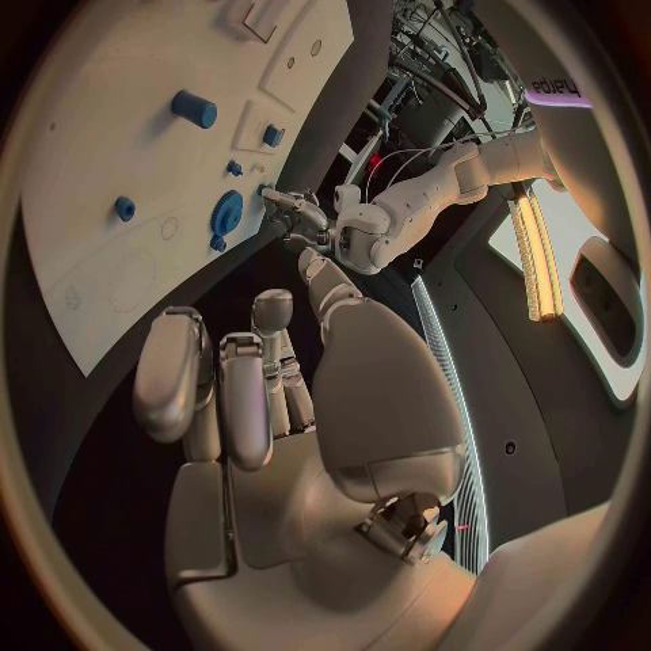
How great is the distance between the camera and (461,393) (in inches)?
51.51

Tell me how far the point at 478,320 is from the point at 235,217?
2139 millimetres

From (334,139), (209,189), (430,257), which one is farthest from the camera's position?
(430,257)

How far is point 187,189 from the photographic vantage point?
14.5cm

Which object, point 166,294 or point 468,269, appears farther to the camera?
point 468,269

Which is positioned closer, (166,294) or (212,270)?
(166,294)

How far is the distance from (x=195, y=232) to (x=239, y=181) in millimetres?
88

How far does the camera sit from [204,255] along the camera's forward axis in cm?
25.0

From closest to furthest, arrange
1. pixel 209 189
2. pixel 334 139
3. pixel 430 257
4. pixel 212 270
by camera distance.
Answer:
1. pixel 209 189
2. pixel 212 270
3. pixel 334 139
4. pixel 430 257

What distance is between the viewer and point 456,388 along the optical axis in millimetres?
1358

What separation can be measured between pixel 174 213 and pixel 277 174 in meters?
0.230

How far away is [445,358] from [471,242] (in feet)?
4.925

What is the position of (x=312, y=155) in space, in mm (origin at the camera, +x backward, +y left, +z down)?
(-413, 21, -368)

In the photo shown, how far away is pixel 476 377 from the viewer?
1253 mm

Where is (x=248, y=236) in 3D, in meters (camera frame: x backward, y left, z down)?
(-0.373, 0.160, -0.159)

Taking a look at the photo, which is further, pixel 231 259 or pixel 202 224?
pixel 231 259

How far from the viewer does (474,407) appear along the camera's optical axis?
1157 mm

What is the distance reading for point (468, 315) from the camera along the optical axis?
1599mm

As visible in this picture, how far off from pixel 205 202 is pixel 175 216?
0.155 feet

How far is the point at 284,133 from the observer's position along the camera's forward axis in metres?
0.230

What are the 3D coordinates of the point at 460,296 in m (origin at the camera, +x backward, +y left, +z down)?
(-1.800, -1.671, -0.278)

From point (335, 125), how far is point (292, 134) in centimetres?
24.5

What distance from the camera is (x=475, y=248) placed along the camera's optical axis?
1.850 metres
